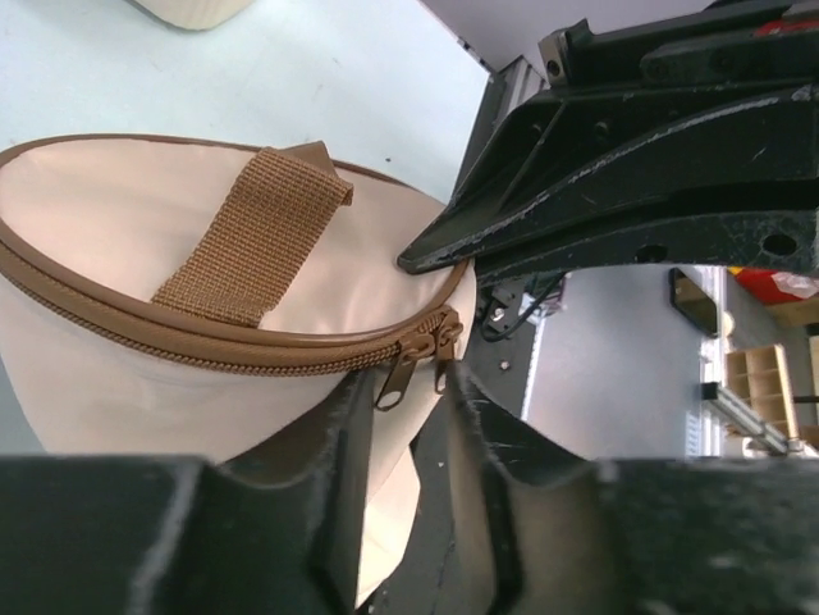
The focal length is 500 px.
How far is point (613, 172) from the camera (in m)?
0.142
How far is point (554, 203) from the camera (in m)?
0.151
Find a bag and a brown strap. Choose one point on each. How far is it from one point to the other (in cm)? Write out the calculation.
Bag: pixel (163, 259), depth ≈ 14.2 cm
Brown strap: pixel (283, 201), depth ≈ 13.8 cm
Difference in the image plane ≈ 3.9 cm
Depth difference = 14.2 − 13.8 = 0.4 cm
Total distance = √(difference in the image plane² + depth difference²) = √(3.9² + 0.4²) = 3.9 cm
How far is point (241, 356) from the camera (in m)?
0.122
